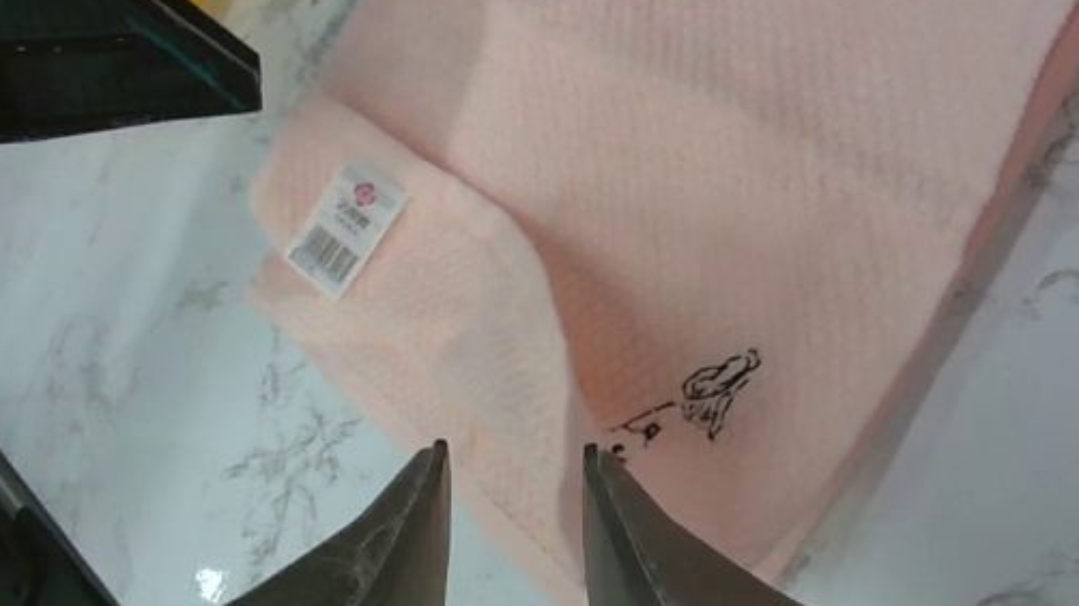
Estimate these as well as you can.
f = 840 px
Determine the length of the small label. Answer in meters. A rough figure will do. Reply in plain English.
The actual length of the small label is close to 0.05 m.
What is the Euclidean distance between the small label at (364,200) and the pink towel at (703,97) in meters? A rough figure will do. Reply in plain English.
The pink towel at (703,97) lies at a distance from the small label at (364,200) of about 0.13 m.
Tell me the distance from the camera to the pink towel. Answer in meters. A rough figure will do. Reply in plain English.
The pink towel has a depth from the camera of 0.26 m.
